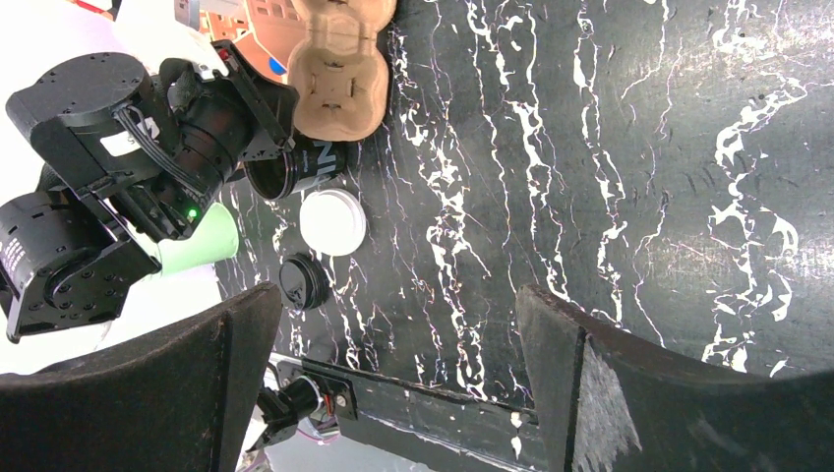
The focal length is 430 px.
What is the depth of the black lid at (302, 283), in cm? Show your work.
True size ≈ 8.3 cm
Endpoints: (302, 255), (302, 309)
Size in pixels = 309 − 255 = 54 px
Depth = focal length × true size / size in pixels = 430 × 8.3 / 54 = 66.1 cm
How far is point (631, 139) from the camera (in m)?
0.35
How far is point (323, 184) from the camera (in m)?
0.59
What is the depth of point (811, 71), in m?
0.27
